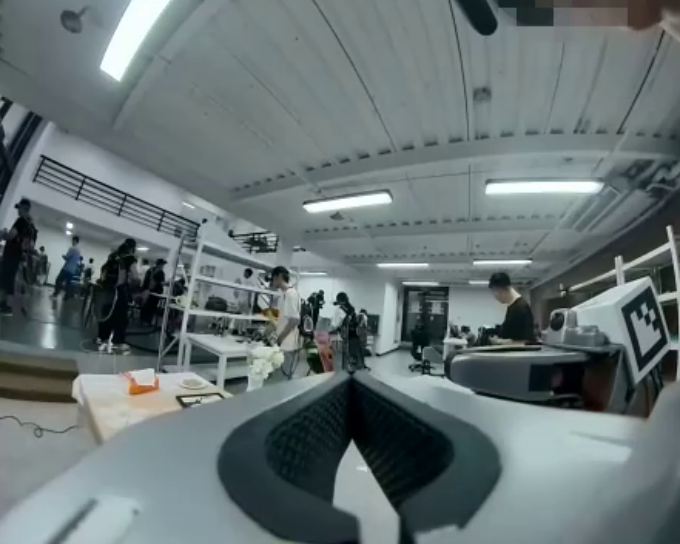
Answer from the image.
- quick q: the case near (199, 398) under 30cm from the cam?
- No
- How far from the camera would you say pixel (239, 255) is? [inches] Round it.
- 125in
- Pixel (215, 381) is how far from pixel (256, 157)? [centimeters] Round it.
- 289cm
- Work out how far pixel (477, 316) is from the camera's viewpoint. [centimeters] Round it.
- 470cm
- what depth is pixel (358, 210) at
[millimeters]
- 3725mm
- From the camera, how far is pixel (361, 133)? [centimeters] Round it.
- 204cm
